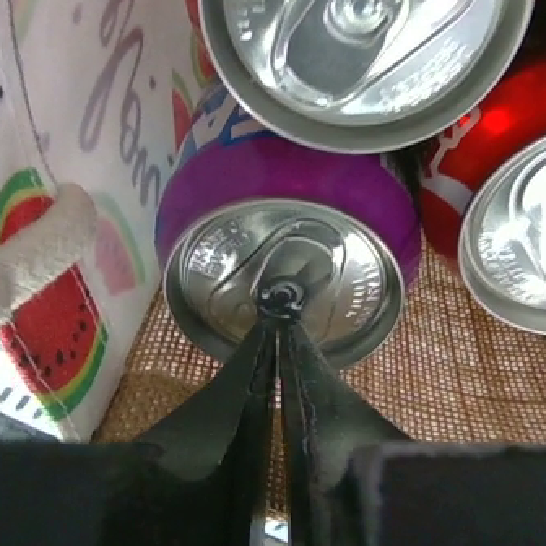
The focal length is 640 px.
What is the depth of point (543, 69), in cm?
11.6
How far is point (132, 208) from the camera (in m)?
0.157
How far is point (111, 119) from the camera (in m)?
0.143
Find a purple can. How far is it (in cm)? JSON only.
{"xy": [259, 208], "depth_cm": 12.7}
